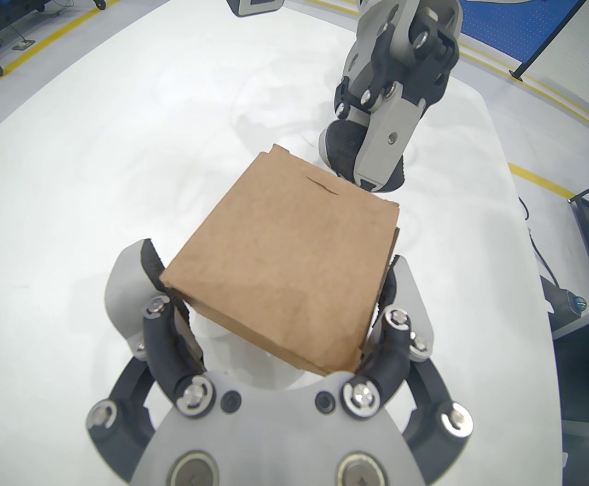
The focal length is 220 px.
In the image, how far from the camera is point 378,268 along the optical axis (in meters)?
0.100

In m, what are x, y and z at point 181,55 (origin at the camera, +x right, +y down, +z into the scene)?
(-0.129, -0.246, 0.268)

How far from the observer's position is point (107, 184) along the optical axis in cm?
17.8

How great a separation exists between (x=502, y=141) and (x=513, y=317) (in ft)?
6.428

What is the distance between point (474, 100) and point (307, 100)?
0.348 m

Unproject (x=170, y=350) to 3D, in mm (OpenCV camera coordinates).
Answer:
(-35, 33, 69)

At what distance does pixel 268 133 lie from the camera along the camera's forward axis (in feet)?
0.778

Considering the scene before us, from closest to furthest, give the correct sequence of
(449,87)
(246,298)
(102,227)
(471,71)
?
(246,298) < (102,227) < (449,87) < (471,71)

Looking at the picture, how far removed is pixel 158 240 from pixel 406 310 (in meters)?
0.168

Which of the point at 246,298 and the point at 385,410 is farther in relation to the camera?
the point at 246,298

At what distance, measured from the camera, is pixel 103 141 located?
19.5 cm

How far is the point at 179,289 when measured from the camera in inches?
3.18

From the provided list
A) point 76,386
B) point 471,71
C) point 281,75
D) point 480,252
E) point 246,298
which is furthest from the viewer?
point 471,71

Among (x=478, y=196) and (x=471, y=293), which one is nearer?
(x=471, y=293)

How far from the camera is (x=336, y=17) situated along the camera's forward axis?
6.109 feet

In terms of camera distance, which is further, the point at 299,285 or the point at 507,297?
the point at 507,297

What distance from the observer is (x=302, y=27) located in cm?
35.7

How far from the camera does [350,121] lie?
151 millimetres

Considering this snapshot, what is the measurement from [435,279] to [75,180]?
1.076 ft

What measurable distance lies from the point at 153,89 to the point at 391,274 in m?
0.300

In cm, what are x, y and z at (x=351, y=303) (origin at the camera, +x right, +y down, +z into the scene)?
(2.9, 2.3, 8.9)

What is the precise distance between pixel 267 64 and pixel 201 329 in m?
0.338

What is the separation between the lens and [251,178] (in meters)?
0.111
